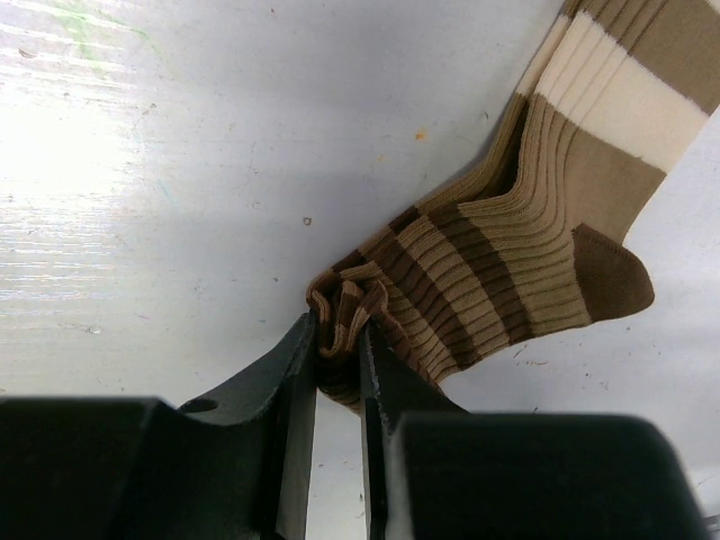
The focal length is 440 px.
With respect to the gripper, is the striped sock located at x=509, y=258 located on the left or on the right? Right
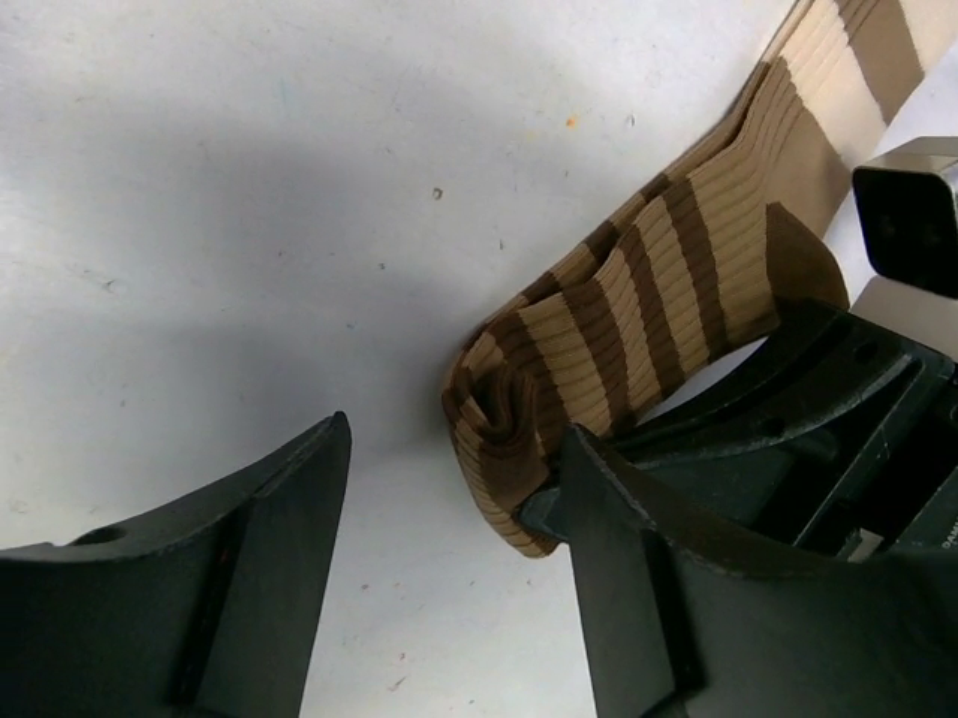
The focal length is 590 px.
With respect to the gripper, is the long brown-and-cream striped sock located on the left or on the right? Right
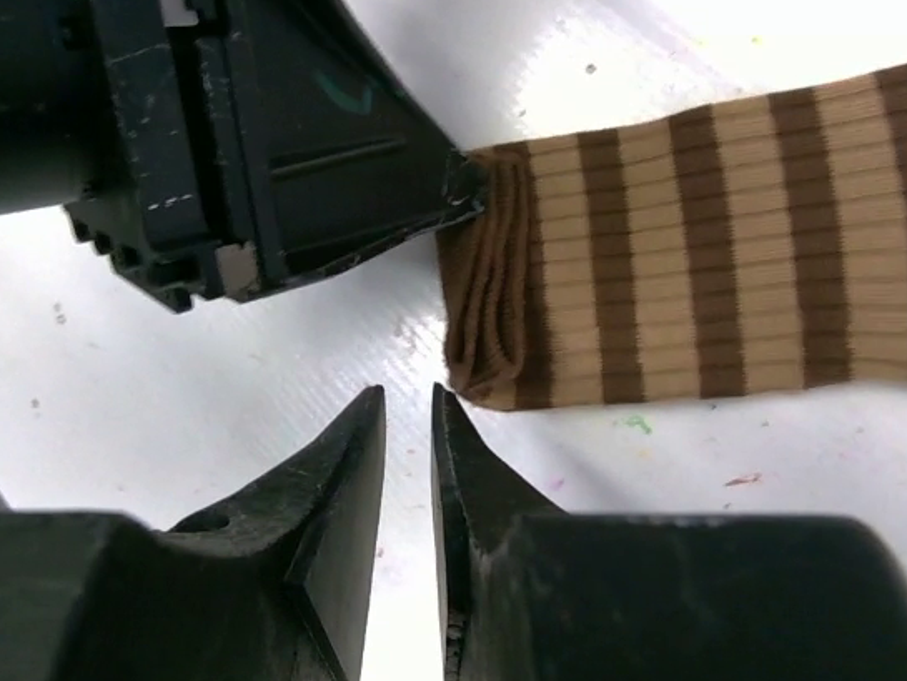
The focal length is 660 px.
With respect to the gripper, is the long brown-and-cream striped sock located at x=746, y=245 located on the left or on the right? Right
